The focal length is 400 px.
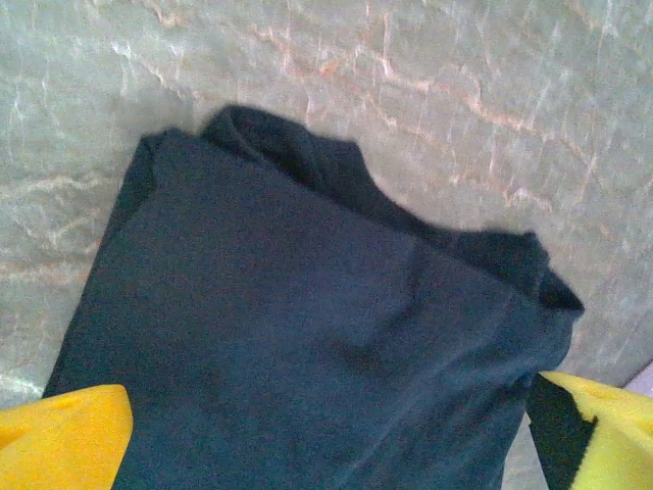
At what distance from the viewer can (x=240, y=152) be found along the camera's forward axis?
0.542ft

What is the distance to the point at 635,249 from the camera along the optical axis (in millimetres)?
305

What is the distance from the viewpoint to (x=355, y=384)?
19.3 cm

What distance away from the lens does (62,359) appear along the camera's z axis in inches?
6.51

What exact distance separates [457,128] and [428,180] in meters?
0.032

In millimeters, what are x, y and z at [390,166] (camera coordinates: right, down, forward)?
(36, -41, 207)

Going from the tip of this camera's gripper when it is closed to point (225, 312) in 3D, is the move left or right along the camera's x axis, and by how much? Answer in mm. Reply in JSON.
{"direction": "left", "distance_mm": 41}

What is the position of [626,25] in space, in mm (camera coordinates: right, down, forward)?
(182, -132, 238)

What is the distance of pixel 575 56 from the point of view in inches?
9.10

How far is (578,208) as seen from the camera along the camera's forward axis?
0.880 ft

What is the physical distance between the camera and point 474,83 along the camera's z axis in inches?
8.32

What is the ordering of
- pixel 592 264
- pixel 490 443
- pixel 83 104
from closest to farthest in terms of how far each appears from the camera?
pixel 83 104, pixel 490 443, pixel 592 264

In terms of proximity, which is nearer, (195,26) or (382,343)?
(195,26)

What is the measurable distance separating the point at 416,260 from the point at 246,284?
0.269 feet

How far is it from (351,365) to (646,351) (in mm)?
320

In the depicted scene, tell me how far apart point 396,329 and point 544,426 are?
11.1cm

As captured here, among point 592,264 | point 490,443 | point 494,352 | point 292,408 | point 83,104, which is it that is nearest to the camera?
point 83,104

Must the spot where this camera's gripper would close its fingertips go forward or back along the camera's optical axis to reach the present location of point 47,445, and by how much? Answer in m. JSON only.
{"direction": "back", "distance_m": 0.025}

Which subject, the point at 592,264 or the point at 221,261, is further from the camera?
the point at 592,264

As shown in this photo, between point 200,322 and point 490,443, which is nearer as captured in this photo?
point 200,322

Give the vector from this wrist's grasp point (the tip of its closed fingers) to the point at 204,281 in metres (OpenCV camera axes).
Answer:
(-0.049, -0.020, 0.070)

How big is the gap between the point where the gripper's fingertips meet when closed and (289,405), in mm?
105

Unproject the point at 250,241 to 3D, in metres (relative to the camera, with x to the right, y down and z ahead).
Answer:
(-0.029, -0.002, 0.166)

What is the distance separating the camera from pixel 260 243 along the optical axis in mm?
167

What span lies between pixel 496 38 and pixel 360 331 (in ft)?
0.548

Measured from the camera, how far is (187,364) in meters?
0.170

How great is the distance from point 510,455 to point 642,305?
0.166m
